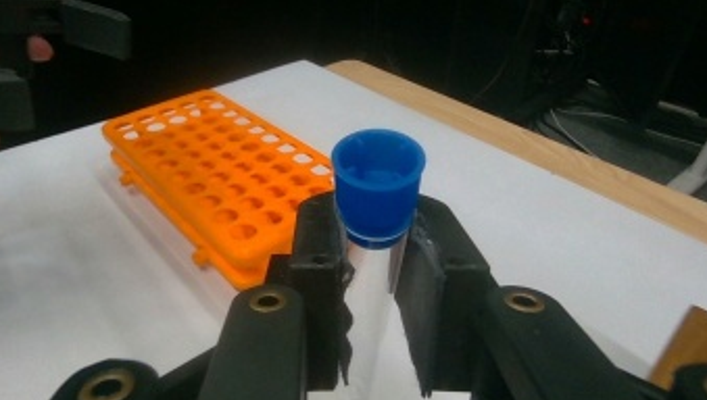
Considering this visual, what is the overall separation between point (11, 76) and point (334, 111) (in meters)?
0.398

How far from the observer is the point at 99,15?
0.816ft

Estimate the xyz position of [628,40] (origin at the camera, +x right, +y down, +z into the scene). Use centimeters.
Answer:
(100.3, -58.2, 172.3)

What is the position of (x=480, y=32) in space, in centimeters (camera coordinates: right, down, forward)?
(41.5, -55.0, 152.1)

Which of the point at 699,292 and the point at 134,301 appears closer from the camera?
the point at 134,301

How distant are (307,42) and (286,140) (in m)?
1.201

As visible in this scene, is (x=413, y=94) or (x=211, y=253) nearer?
(x=211, y=253)

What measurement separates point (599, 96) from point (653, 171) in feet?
1.840

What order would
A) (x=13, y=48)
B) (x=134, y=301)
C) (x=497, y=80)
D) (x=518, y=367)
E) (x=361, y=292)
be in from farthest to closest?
1. (x=497, y=80)
2. (x=134, y=301)
3. (x=13, y=48)
4. (x=361, y=292)
5. (x=518, y=367)

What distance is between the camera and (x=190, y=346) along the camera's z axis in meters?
0.284

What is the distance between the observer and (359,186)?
2.56 inches

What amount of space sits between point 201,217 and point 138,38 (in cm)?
89.3

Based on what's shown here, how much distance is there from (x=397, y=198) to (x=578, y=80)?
2209 millimetres

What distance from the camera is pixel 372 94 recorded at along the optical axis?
58.9cm

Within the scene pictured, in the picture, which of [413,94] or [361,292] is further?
[413,94]

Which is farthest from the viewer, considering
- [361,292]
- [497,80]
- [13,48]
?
[497,80]

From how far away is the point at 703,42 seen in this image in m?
1.730

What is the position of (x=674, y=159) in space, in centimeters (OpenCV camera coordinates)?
(113.5, -14.3, 167.4)

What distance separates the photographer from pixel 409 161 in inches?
2.74

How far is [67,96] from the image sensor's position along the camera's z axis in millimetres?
947

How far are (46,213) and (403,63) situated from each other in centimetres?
146.9

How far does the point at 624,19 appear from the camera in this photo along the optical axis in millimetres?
1777

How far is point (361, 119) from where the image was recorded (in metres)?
0.535
